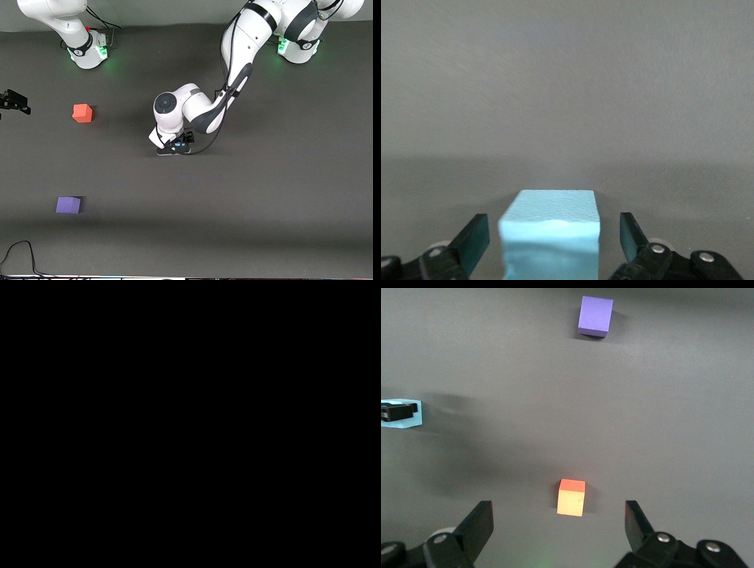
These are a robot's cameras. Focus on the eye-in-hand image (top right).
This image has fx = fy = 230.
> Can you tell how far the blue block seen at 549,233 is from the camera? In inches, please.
Roughly 5 inches
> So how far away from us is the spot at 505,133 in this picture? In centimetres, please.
Roughly 17 centimetres
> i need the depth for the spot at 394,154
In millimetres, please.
Roughly 177 millimetres
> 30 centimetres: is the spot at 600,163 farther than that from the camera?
Nope
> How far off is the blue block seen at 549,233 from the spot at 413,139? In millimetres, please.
Roughly 131 millimetres
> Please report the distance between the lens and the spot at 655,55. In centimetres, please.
Roughly 17 centimetres
